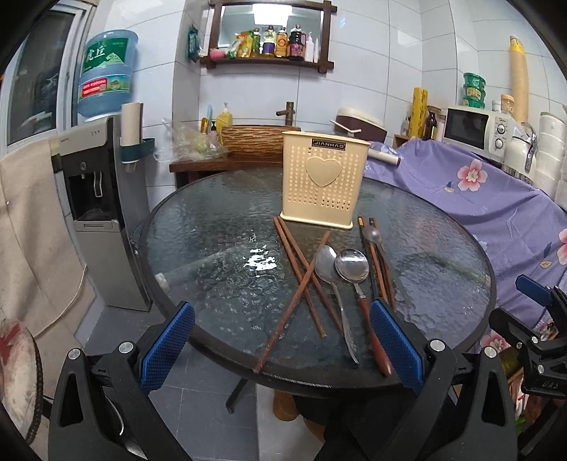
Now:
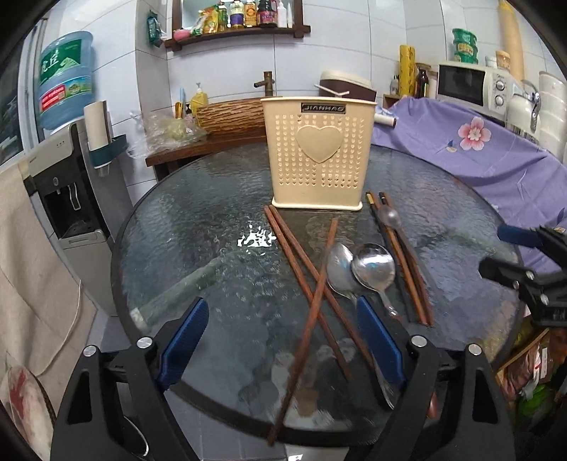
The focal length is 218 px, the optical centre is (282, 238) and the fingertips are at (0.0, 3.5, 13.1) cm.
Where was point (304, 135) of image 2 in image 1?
[312, 164]
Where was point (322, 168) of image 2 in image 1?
[323, 191]
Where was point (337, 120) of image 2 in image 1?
[338, 155]
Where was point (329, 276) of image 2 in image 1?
[317, 267]
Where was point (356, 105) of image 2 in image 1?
[354, 144]
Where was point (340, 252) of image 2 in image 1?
[327, 252]
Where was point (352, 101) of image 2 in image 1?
[351, 141]
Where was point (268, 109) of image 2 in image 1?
[287, 141]
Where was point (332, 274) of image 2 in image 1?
[319, 266]
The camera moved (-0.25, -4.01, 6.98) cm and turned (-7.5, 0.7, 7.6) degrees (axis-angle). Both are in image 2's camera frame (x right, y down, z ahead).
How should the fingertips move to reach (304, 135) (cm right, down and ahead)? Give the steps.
Same point in image 1: (312, 164)
Lens distortion: small
With the camera's turn undone = (312, 164) rotated by (7.5, -0.7, -7.6) degrees = (298, 127)
Parallax in y = 127 - 135 = -8 px, too small to triangulate
Depth by eye ~ 24.5 cm
Right of the camera ~ 2.7 cm
Down from the camera ~ -12.6 cm
Offset = (right, down, depth) - fingertips = (2.7, -12.6, 24.5) - (0.0, 3.5, 13.1) = (2.7, -16.1, 11.4) cm
Between the fingers? no
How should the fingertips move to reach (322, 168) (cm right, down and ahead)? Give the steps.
Same point in image 1: (323, 191)
Lens distortion: too large to triangulate
Depth by eye ~ 27.2 cm
Right of the camera ~ 5.2 cm
Down from the camera ~ -9.2 cm
Offset = (right, down, depth) - fingertips = (5.2, -9.2, 27.2) - (0.0, 3.5, 13.1) = (5.2, -12.7, 14.1) cm
Between the fingers? no
